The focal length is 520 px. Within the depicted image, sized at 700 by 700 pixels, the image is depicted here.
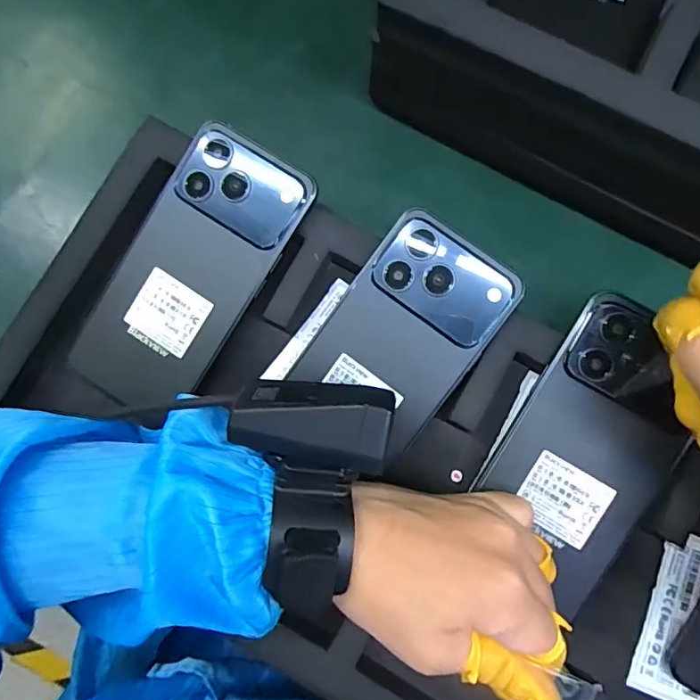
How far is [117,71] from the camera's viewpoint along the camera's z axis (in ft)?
1.11

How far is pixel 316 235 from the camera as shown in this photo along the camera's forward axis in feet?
0.95

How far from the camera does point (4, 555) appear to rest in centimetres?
20.0

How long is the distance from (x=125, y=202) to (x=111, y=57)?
0.12m

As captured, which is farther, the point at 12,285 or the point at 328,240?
the point at 12,285

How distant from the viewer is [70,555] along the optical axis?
210 mm

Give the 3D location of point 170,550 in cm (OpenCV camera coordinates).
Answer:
(-7.0, 7.7, 20.2)

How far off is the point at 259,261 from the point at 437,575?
0.575 ft

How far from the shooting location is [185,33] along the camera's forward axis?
0.33m

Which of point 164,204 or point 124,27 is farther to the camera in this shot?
point 124,27

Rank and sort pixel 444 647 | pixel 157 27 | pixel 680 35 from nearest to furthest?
pixel 444 647, pixel 680 35, pixel 157 27

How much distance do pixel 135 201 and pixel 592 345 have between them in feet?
0.85

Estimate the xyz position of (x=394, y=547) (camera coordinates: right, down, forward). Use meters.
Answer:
(0.018, 0.082, 0.220)

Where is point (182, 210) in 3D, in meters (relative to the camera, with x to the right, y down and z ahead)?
(-0.093, -0.078, 0.280)

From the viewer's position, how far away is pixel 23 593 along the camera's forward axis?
20.5 cm

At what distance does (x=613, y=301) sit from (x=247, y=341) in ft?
0.63

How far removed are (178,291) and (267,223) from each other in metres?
0.06

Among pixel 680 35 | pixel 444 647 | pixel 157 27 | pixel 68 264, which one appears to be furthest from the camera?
pixel 157 27

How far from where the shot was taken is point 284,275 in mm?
284

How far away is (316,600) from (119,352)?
0.17 meters

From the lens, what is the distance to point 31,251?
0.33 metres

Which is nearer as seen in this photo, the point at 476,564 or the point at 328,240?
the point at 476,564

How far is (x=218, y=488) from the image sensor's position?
0.21 meters
